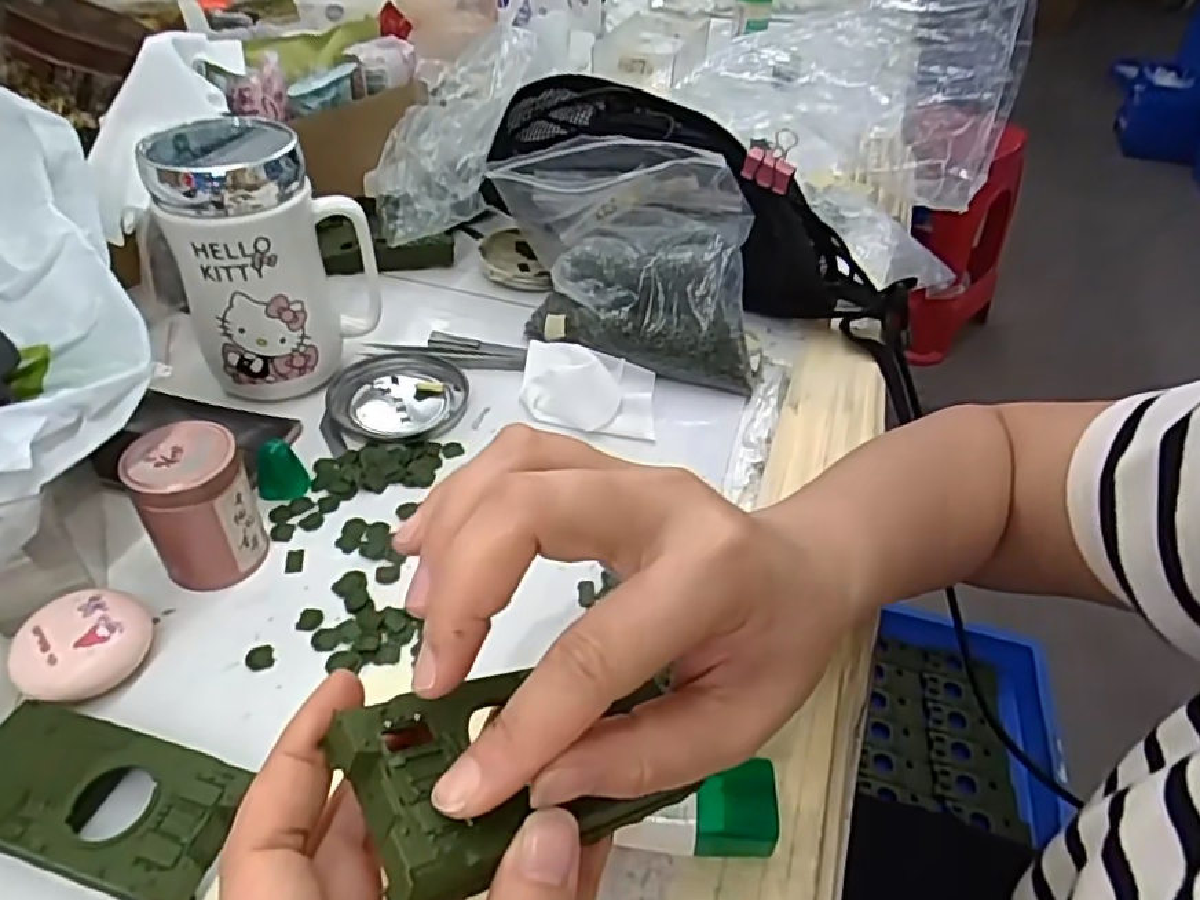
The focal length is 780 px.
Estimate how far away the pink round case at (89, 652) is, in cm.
31.2
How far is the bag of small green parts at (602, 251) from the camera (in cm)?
48.5
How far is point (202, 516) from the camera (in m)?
0.322
